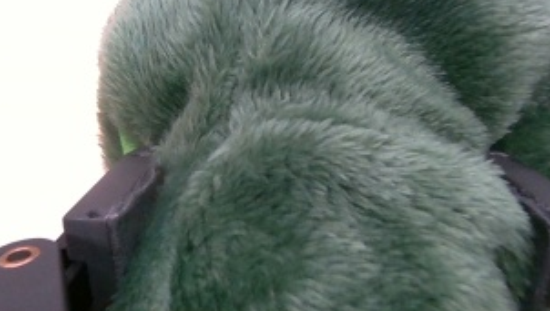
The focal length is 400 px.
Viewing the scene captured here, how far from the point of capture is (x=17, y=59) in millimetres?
136

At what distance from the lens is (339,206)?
71 mm

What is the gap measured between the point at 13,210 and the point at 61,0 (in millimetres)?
84

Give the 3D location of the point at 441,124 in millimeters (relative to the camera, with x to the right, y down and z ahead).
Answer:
(33, -6, 78)

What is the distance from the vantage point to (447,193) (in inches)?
2.77

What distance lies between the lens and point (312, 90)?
3.08 inches

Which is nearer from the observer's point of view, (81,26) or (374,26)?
(374,26)

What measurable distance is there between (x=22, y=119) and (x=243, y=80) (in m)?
0.085

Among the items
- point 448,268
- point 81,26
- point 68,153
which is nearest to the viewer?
point 448,268

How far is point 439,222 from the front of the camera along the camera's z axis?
2.69 inches

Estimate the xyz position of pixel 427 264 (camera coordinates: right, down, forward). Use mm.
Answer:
(26, 18, 66)

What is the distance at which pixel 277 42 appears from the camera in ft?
0.259

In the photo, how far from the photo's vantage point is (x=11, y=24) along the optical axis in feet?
0.471

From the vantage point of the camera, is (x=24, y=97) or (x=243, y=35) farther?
(x=24, y=97)

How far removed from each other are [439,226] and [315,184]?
0.074 ft

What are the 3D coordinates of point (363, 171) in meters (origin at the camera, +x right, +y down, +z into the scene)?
(0.016, 0.003, 0.071)

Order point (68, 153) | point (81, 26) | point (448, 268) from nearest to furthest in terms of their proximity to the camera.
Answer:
point (448, 268), point (68, 153), point (81, 26)

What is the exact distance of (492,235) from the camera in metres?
0.069

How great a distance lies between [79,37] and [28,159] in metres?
0.049

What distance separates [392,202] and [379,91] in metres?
0.022

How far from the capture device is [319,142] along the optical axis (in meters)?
0.073

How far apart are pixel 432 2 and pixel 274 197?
0.166 ft

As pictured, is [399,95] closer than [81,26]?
Yes
